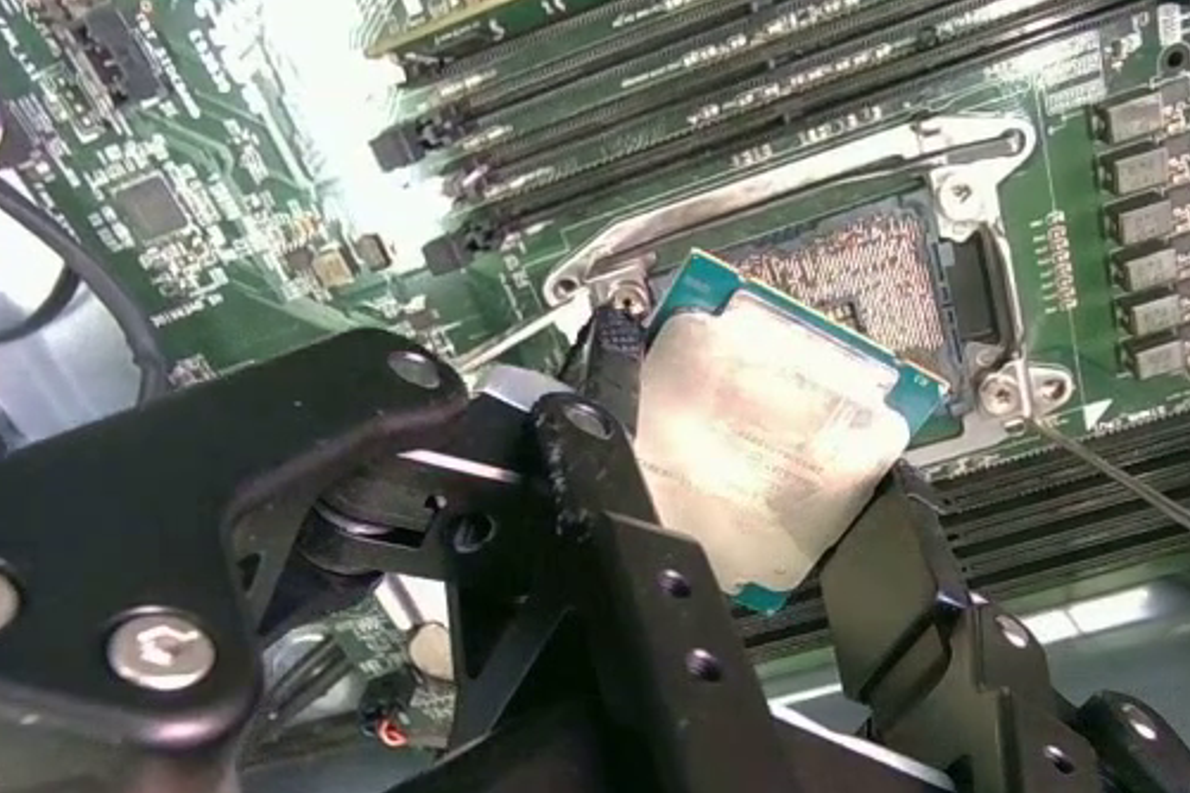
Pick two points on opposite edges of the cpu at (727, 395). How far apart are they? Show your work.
True size ≈ 4.4 cm
Edge pixels: (647, 327), (858, 507)
Size in the image = √((858 − 647)² + (507 − 327)²) = 277 px
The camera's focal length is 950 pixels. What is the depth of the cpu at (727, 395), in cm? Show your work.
Depth = focal length × true size / size in the image = 950 × 4.4 / 277 = 15.1 cm
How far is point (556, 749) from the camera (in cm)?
7.2
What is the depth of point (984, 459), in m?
0.221
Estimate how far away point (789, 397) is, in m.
0.140
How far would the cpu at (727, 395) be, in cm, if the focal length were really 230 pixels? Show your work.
Depth = focal length × true size / size in the image = 230 × 4.4 / 277 = 3.7 cm
